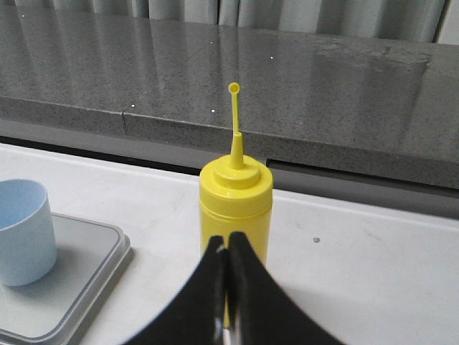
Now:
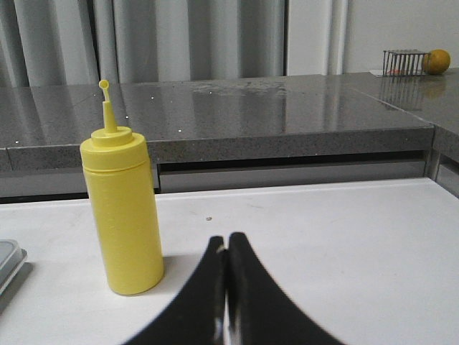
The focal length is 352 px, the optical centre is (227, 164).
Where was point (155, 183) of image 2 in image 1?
hidden
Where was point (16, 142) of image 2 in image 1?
[132, 106]
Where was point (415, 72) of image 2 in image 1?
out of view
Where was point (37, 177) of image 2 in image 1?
[147, 145]
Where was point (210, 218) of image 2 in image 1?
[318, 240]
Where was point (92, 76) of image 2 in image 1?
[211, 13]
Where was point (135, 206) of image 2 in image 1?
hidden
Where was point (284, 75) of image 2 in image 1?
[434, 41]
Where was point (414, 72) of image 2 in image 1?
out of view
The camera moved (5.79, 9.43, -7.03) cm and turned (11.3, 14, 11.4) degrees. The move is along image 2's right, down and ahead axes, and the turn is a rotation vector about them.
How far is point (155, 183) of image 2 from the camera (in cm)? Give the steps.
In image 1: hidden, so can't triangulate
Depth ≈ 61.2 cm
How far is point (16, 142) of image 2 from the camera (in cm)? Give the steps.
In image 1: (132, 106)
Lens distortion: small
Without the rotation = (132, 106) rotated by (-11.3, -14, -11.4) degrees = (29, 204)
Disparity in y = 204 − 142 = 62 px
Pixels from centre = 204 − 164 = 40 px
Depth = (focal length × move down − pixels from centre × move ahead) / disparity = (352 × 9.43 − 40 × (-7.03)) / 62 = (3319.36 − (-281.2)) / 62 = 3600.56 / 62 = 58.1 cm
